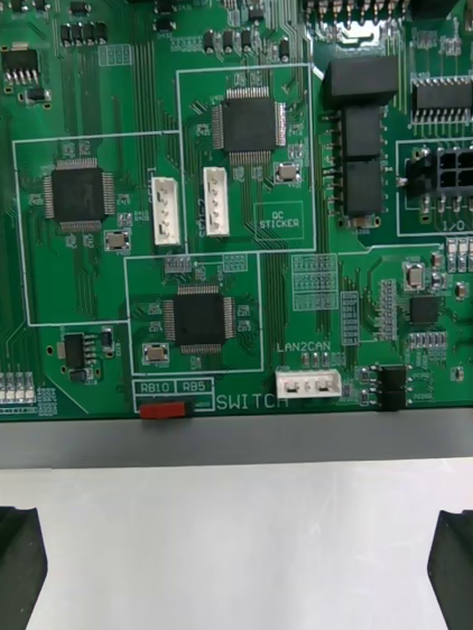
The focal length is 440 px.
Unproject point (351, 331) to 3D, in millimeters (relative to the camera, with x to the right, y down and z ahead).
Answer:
(22, 3, 85)

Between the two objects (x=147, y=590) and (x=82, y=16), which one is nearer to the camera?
(x=82, y=16)

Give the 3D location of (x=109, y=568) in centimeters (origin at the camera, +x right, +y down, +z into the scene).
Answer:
(-7.1, 14.2, 24.7)

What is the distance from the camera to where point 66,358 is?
88 mm

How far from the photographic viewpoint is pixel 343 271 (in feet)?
0.275

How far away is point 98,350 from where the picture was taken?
8.8 cm

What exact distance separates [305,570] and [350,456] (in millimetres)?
192

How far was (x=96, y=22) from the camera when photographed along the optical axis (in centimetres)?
8.0

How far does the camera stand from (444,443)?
8.7 cm

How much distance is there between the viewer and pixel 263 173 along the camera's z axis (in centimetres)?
8.2

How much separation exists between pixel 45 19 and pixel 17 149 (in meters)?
0.024

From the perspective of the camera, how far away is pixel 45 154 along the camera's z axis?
84 millimetres

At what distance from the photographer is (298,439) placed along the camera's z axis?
0.291 ft

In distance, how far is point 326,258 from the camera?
3.30 inches

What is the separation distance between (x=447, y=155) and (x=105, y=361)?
0.242ft

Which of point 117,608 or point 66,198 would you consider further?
point 117,608

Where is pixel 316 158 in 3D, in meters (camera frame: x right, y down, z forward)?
(0.015, -0.029, 0.082)

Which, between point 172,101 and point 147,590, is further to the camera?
point 147,590

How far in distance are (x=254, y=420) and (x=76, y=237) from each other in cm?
5.0

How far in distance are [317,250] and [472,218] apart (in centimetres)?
2.9
